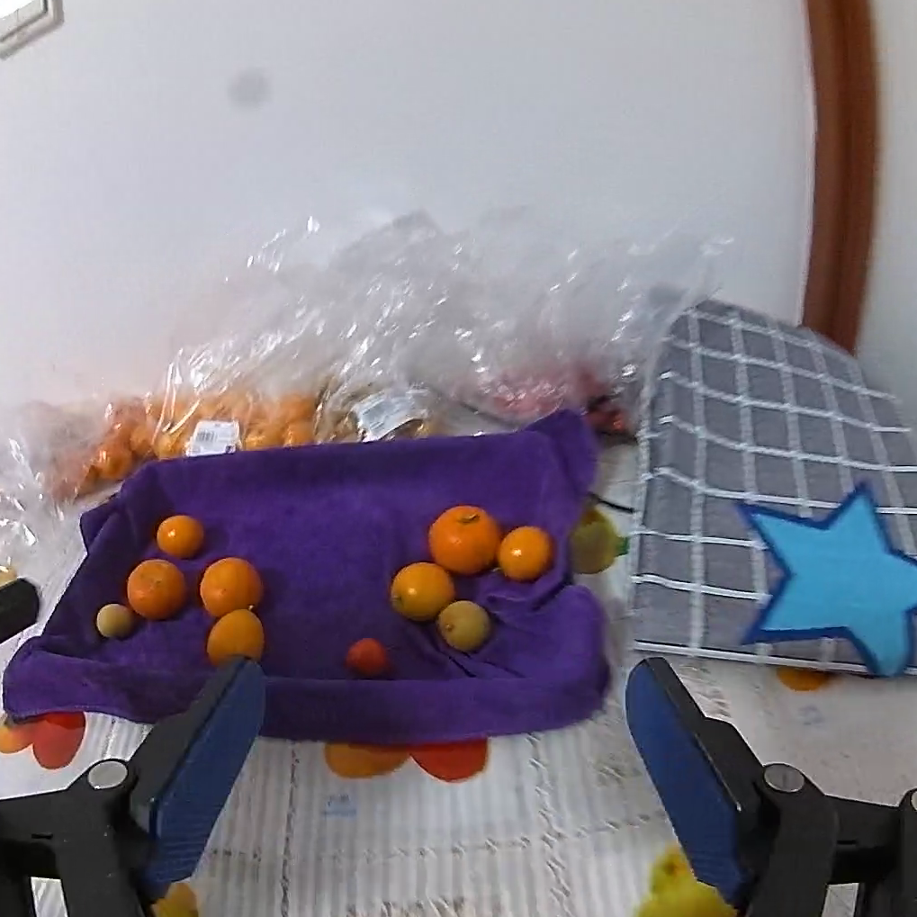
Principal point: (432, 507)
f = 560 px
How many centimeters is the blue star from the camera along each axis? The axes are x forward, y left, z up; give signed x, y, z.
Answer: (26.7, -24.1, -4.1)
